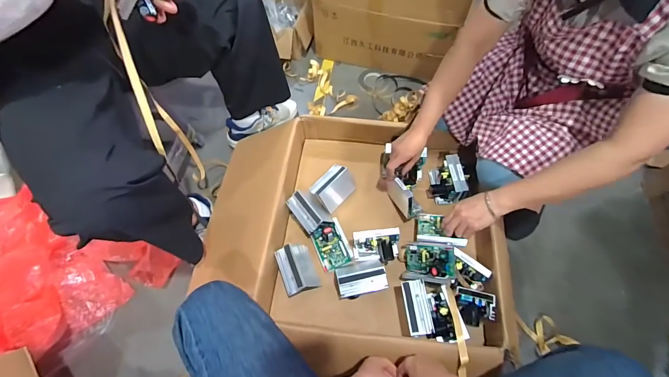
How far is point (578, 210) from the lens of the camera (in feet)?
3.446

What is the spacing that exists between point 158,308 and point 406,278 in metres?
0.730

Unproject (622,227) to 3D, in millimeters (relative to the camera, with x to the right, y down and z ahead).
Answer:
(878, 117, 1004)

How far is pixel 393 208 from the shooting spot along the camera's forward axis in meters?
0.908

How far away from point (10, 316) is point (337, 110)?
3.691 ft

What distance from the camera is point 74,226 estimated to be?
563 mm

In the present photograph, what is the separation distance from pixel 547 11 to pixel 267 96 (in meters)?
0.781

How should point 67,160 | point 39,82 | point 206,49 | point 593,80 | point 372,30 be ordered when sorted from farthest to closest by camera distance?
point 372,30 > point 206,49 > point 39,82 > point 593,80 > point 67,160

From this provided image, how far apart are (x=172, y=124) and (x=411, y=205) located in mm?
685

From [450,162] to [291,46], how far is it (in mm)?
809

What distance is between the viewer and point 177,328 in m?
0.601

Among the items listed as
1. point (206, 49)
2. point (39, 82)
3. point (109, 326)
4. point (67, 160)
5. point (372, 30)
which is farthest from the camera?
point (372, 30)

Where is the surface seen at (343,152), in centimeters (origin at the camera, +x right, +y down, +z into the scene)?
(2.6, -10.7, 99.1)

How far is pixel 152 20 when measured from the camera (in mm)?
635

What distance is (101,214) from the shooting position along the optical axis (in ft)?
1.852

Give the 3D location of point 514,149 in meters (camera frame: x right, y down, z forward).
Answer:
(0.386, -0.085, 0.709)

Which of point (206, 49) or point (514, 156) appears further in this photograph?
point (206, 49)

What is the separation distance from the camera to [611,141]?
596 mm

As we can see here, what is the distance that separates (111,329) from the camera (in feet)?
3.127

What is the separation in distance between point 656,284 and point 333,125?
1.004 metres

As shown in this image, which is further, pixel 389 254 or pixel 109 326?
pixel 109 326

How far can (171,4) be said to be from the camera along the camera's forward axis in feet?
2.192

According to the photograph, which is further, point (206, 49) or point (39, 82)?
point (206, 49)
